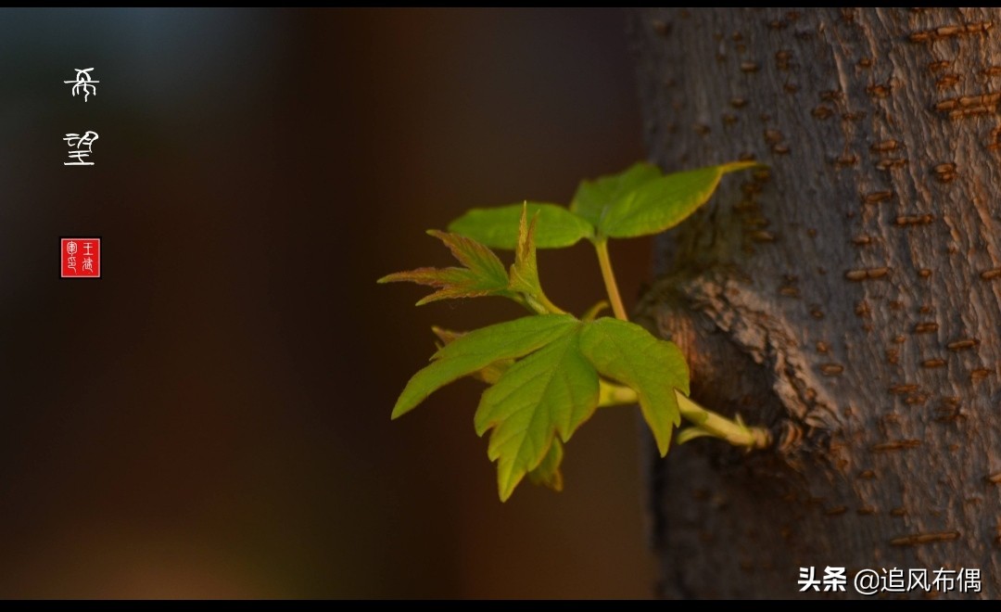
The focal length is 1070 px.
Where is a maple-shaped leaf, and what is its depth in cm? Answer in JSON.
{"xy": [483, 352], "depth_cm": 25.0}
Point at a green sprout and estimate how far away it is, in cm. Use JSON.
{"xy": [555, 339], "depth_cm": 25.5}
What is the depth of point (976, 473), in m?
0.291
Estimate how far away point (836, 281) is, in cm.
30.8
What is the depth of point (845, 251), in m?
0.306
